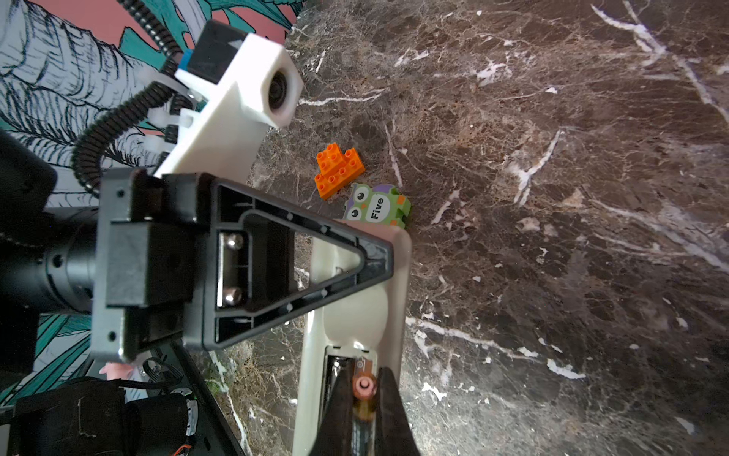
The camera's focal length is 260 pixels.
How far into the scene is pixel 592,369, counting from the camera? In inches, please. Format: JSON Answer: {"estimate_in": 6.8}
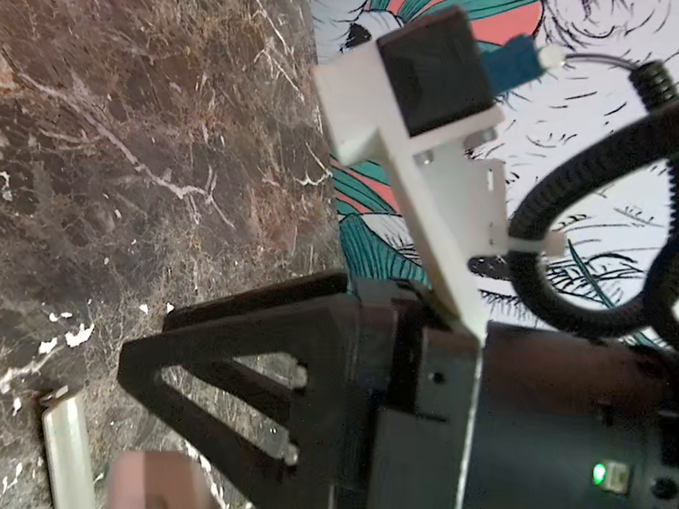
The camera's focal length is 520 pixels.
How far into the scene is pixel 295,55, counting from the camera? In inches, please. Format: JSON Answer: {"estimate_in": 26.5}
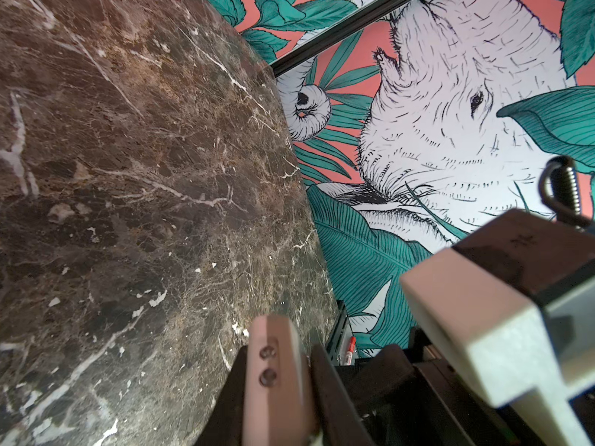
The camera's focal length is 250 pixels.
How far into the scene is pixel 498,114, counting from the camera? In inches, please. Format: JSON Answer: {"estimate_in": 25.2}
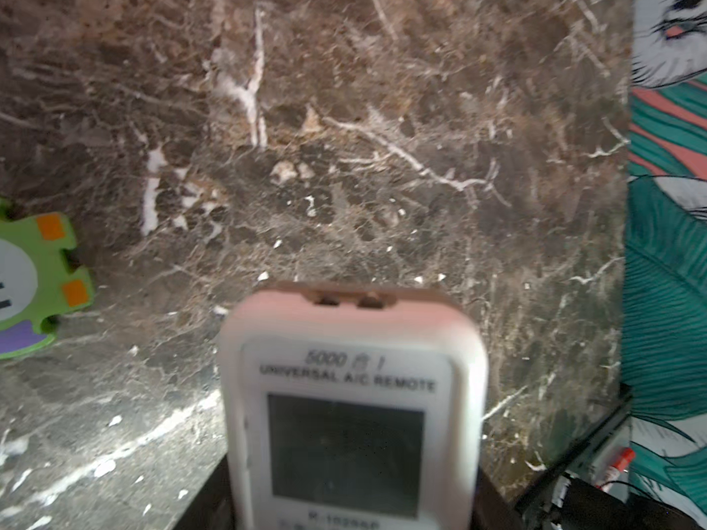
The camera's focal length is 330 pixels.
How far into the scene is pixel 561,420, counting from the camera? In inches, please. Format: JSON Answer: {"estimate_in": 18.2}
